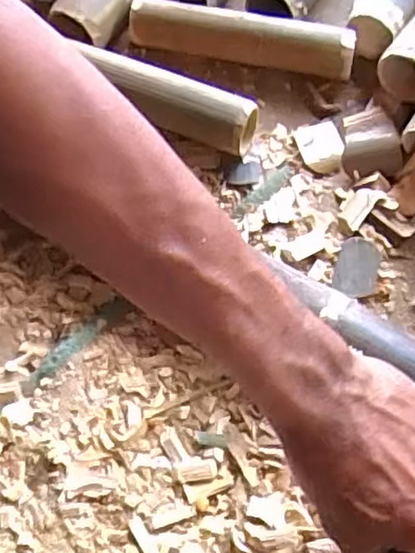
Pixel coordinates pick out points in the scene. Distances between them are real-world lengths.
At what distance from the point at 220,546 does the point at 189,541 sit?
24 mm

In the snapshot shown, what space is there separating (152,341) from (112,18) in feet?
1.160

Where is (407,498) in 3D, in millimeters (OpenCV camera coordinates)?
(98, 109, 307)

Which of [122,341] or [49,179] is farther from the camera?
[122,341]

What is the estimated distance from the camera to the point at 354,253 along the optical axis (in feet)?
1.821

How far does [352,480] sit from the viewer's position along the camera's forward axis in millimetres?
311

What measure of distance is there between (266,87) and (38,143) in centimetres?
45.3

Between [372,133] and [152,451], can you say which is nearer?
[152,451]

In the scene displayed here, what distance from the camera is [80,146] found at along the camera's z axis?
0.875ft

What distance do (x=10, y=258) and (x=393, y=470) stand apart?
0.402 m

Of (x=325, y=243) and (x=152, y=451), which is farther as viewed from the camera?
(x=325, y=243)

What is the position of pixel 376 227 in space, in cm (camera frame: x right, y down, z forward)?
(15.6, -4.5, 56.6)

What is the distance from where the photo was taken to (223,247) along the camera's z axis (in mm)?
299

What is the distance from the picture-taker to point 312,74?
64.3cm

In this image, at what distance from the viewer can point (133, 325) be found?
1.793ft

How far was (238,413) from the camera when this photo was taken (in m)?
0.513

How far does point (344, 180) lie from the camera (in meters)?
0.593

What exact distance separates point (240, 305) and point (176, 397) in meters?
0.241

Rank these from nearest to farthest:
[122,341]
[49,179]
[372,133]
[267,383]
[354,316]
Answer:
[49,179] < [267,383] < [354,316] < [122,341] < [372,133]

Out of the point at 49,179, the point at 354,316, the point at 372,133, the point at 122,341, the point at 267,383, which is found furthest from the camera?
the point at 372,133

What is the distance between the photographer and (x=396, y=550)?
0.317 meters

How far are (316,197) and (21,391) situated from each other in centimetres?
31.0

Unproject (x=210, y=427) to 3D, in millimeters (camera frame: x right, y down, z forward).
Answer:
(3, 120, 510)
